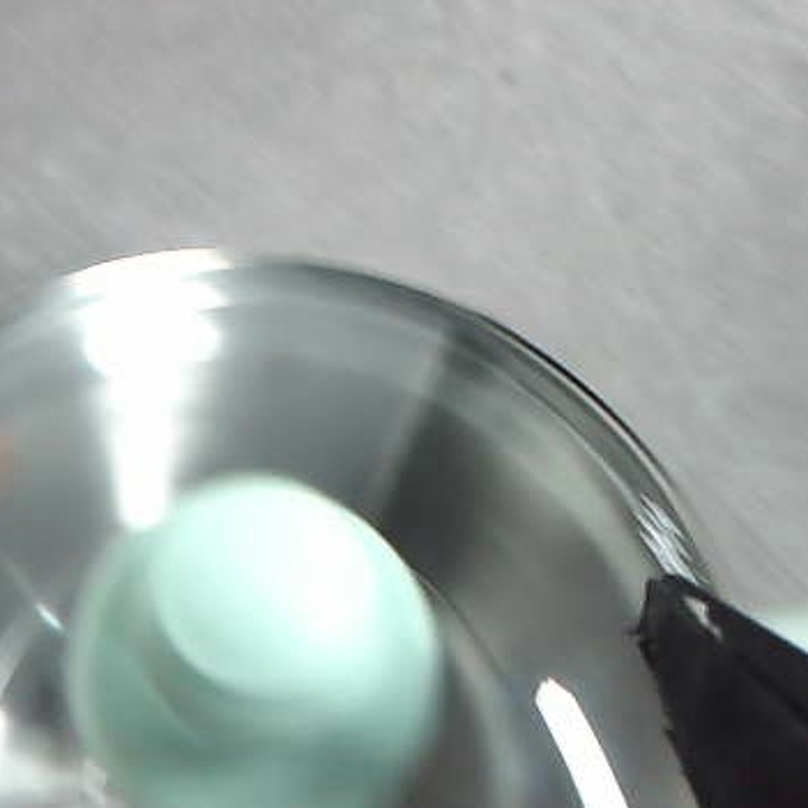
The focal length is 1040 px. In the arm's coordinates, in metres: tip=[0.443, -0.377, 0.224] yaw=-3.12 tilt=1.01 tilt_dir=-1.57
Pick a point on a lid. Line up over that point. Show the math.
Lid: pixel (222, 590)
Spot straight below the gripper: (315, 613)
Offset right in the picture ≈ -0.011 m
Offset up in the picture ≈ 0.001 m
Picture right, in the arm's axes = (cos(yaw), sin(yaw)) = (cos(-3.12), sin(-3.12)) = (-1.000, -0.022)
Picture up, in the arm's axes = (-sin(yaw), cos(yaw)) = (0.022, -1.000)
Move = offset right · picture right + offset up · picture up = -0.011 · (-1.000, -0.022) + 0.001 · (0.022, -1.000) = (0.011, -0.001) m
Target = tip + move = (0.443, -0.377) + (0.011, -0.001) = (0.454, -0.378) m
Length of the move = √(0.011² + (-0.001)²) = 0.011 m
Lined up already (within 0.02 m)? 0.011 < 0.02, so yes
